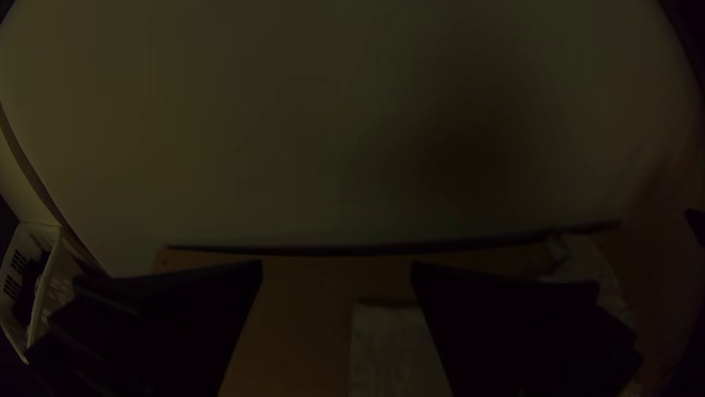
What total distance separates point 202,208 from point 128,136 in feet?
0.462

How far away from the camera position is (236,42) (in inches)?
6.48

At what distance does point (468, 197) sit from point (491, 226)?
0.103 metres

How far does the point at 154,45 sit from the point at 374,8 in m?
0.191

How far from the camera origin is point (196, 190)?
282 mm

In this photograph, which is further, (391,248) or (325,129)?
(391,248)

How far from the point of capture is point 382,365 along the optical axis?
0.810ft

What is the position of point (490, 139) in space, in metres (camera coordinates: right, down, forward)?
(0.173, -0.070, 0.242)

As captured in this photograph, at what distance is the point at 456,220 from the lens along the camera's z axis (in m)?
0.343

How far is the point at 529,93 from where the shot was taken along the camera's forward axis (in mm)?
194

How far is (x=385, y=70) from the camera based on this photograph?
0.629 feet

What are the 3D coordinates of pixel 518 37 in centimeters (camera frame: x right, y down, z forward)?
(16.9, -15.3, 15.2)

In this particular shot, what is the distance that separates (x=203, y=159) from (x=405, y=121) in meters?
0.216

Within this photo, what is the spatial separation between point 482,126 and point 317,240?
0.864 feet

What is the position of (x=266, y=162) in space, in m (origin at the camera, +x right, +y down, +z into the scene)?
(-0.073, -0.041, 0.259)

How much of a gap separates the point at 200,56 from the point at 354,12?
13.3 cm

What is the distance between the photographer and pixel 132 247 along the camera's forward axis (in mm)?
373

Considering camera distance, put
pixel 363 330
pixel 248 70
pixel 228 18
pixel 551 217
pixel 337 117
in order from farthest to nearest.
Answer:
1. pixel 551 217
2. pixel 363 330
3. pixel 337 117
4. pixel 248 70
5. pixel 228 18

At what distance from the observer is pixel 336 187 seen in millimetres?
291

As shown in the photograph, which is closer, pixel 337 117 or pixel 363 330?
pixel 337 117

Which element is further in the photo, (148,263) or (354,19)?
(148,263)

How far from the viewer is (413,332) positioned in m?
0.273

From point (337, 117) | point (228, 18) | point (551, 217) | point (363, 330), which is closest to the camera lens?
point (228, 18)
